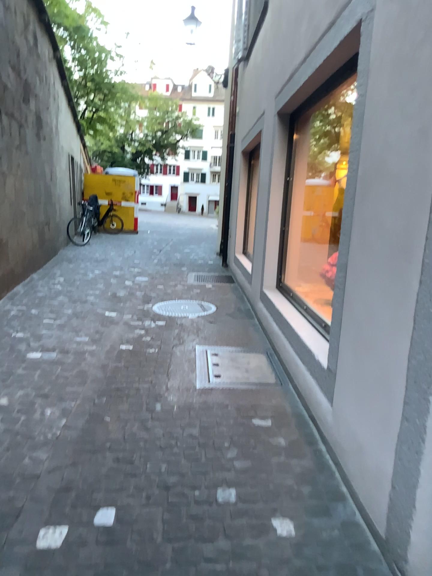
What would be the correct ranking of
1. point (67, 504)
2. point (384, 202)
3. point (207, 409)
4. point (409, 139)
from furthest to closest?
point (207, 409) → point (67, 504) → point (384, 202) → point (409, 139)

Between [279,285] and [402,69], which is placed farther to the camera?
[279,285]

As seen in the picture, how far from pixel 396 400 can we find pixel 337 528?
1.94ft

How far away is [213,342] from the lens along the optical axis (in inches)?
163

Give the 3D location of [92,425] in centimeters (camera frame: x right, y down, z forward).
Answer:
(-67, 79, 261)

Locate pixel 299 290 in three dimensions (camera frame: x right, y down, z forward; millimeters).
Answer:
(749, 76, 4254)

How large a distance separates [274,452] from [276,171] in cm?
318

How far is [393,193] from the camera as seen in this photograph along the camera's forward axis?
1746mm

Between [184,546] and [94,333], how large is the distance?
2757 mm

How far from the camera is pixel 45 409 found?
2.77m

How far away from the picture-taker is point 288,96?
3.82m

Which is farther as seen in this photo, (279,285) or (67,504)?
(279,285)

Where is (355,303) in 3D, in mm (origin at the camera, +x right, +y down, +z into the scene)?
(614, 97, 2092)

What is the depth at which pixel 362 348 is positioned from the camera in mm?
1981

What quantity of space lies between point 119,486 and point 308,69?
9.02 feet

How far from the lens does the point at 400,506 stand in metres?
1.56

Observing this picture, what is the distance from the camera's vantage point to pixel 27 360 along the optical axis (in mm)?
3508

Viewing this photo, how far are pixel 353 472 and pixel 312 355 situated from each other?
3.15 feet

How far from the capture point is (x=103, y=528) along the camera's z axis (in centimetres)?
180

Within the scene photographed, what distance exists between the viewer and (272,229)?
4.93 metres

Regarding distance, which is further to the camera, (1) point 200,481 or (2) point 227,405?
(2) point 227,405

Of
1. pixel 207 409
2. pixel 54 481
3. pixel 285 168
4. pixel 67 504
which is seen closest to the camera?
pixel 67 504

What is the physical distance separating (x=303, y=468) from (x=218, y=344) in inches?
75.6
